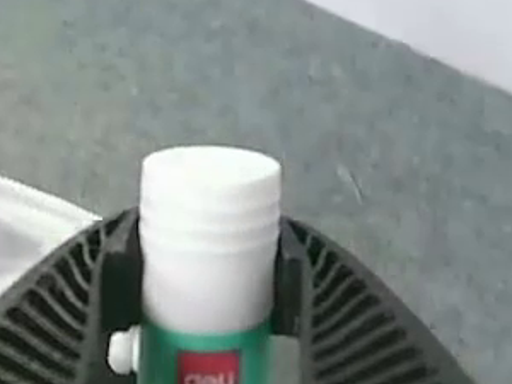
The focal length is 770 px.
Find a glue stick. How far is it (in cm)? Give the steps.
Location: (210, 198)
Opposite edges: (143, 319), (268, 321)
Span in the image = √((268 − 143)² + (321 − 319)²) = 125 px
Physical span ≈ 1.9 cm
Distance from the camera = focal length × physical span / span in the image = 770 × 1.9 / 125 = 11.7 cm
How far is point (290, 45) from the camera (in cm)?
53.0
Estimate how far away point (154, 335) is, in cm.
11.9
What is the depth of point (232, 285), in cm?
11.6
